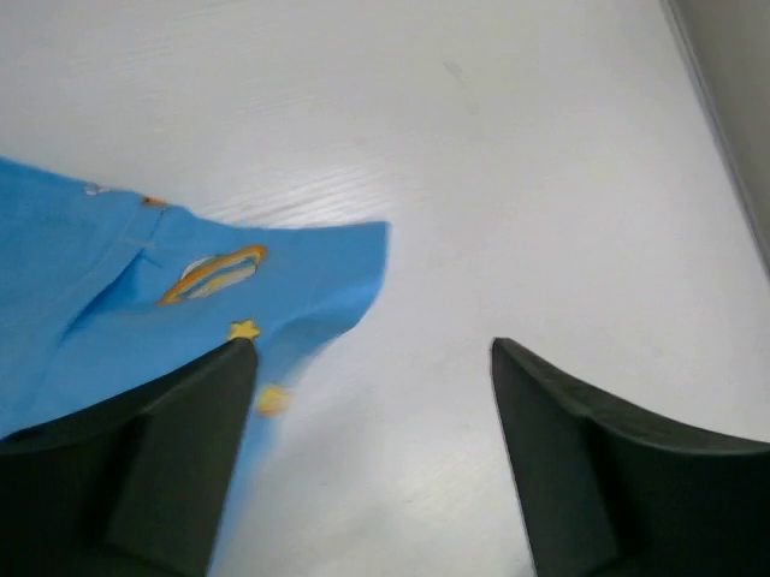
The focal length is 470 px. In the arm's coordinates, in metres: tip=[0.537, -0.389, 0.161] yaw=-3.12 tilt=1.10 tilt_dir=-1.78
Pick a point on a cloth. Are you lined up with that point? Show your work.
Cloth: at (124, 285)
Going straight down, the gripper lands at: (287, 358)
Offset right in the picture ≈ -0.083 m
Offset up in the picture ≈ 0.035 m
Picture right, in the arm's axes = (cos(yaw), sin(yaw)) = (cos(-3.12), sin(-3.12)) = (-1.000, -0.022)
Picture up, in the arm's axes = (-sin(yaw), cos(yaw)) = (0.022, -1.000)
Move = offset right · picture right + offset up · picture up = -0.083 · (-1.000, -0.022) + 0.035 · (0.022, -1.000) = (0.084, -0.033) m
New position = tip + move = (0.537, -0.389) + (0.084, -0.033) = (0.621, -0.422) m
Distance to move = √(0.084² + (-0.033)²) = 0.090 m
Lined up (within 0.02 m)? 0.090 ≥ 0.02, so no
